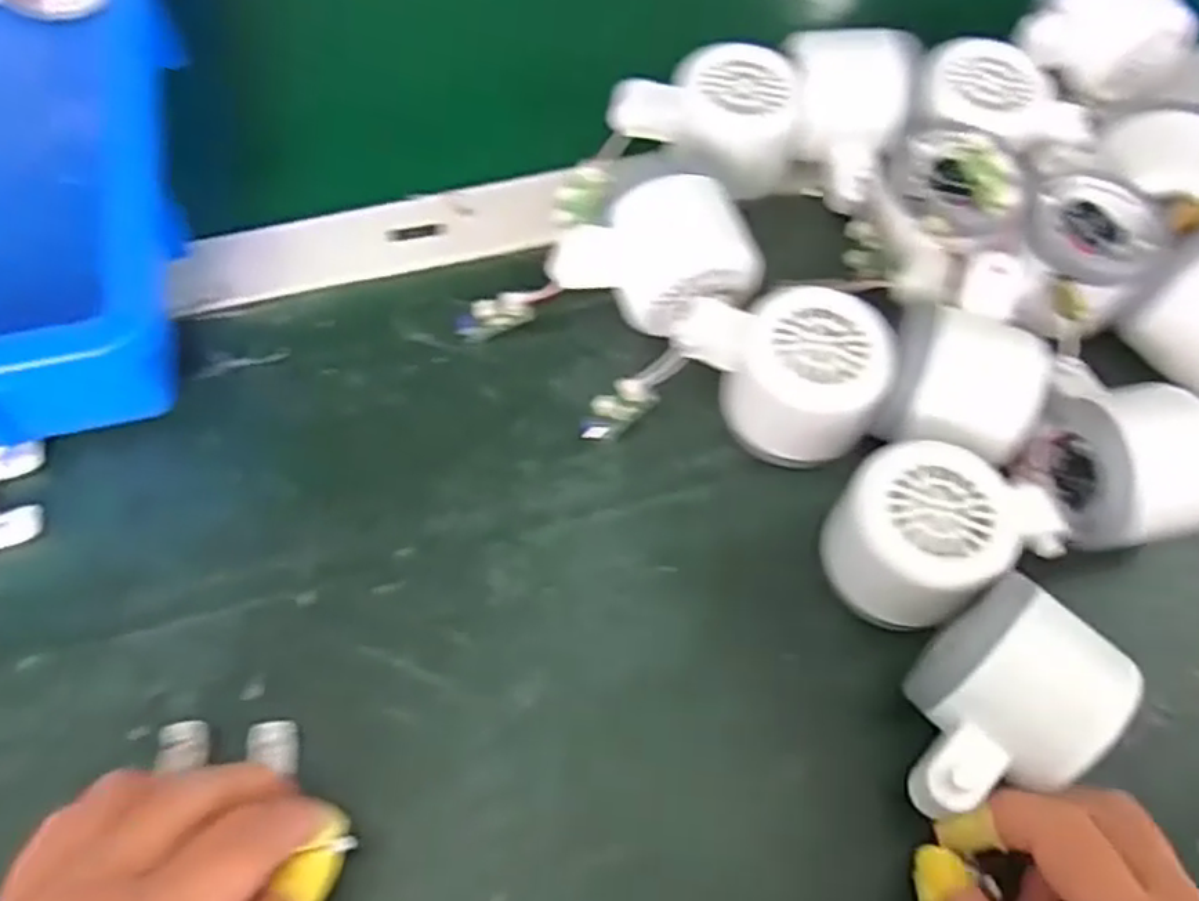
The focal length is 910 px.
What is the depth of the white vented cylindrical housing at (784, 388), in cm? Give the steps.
Edges: (671, 344), (896, 344)
Real size ≈ 9.1 cm
Apparent size = 896 − 671 = 225 px
Depth = focal length × real size / apparent size = 910 × 9.1 / 225 = 36.8 cm
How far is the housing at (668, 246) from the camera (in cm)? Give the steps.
Edges: (561, 287), (731, 198)
Real size ≈ 8.2 cm
Apparent size = √((731 − 561)² + (287 − 198)²) = 192 px
Depth = focal length × real size / apparent size = 910 × 8.2 / 192 = 38.9 cm
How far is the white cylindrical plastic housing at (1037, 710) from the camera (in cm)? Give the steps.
Edges: (1084, 620), (922, 815)
Real size ≈ 8.6 cm
Apparent size = √((1084 − 922)² + (815 − 620)²) = 254 px
Depth = focal length × real size / apparent size = 910 × 8.6 / 254 = 30.8 cm
